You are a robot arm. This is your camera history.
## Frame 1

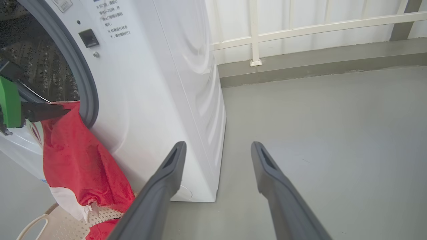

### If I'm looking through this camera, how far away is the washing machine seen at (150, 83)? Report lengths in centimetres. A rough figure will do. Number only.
23

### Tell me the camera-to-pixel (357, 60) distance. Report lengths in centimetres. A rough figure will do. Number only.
78

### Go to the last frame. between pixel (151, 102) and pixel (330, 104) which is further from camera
pixel (330, 104)

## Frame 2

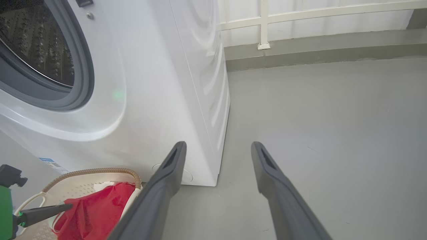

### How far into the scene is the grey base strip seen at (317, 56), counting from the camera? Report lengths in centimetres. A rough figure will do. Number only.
79

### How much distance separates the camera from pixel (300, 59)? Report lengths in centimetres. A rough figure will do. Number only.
81

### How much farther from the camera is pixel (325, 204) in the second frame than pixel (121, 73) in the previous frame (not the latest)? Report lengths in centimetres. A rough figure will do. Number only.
12

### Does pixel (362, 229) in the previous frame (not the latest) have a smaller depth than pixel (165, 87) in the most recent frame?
nope

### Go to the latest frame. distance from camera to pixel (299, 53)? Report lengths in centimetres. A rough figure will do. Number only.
79

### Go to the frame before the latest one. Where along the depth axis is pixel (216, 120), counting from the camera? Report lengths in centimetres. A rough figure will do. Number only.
50

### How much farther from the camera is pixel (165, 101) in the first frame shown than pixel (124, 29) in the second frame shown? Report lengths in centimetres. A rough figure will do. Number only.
6

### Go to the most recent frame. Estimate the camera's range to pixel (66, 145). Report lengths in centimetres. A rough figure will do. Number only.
40

